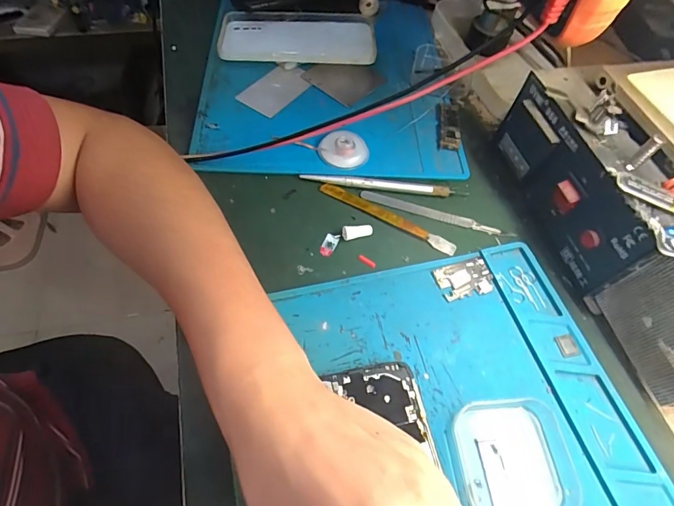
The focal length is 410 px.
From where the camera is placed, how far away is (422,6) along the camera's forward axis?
501 millimetres

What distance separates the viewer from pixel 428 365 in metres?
0.276

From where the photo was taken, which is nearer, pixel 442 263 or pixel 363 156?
pixel 442 263

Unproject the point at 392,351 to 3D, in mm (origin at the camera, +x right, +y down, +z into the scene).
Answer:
(37, 67, 277)

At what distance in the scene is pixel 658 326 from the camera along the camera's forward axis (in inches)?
10.32

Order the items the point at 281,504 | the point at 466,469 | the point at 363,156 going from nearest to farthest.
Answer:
the point at 281,504 < the point at 466,469 < the point at 363,156

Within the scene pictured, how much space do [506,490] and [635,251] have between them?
165 mm

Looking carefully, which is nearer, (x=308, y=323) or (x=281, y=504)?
(x=281, y=504)

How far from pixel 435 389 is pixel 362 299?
77 mm

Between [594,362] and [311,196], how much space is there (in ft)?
0.788

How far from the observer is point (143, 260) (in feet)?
0.831

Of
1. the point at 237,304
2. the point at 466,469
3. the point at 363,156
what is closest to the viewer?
the point at 237,304

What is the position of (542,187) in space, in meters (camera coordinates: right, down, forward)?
(0.163, -0.052, 0.325)

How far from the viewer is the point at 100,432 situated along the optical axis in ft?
1.293

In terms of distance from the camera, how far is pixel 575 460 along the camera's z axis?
9.80 inches

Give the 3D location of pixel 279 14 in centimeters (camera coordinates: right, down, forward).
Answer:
(-6.2, -25.8, 43.4)

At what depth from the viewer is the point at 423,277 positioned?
310mm

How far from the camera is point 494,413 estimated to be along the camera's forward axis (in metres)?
0.259

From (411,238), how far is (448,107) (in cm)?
15.9

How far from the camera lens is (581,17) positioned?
0.230 m

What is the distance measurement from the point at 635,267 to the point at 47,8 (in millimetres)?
1057

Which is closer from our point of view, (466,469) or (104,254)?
(466,469)

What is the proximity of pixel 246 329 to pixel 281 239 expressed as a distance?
0.120 metres
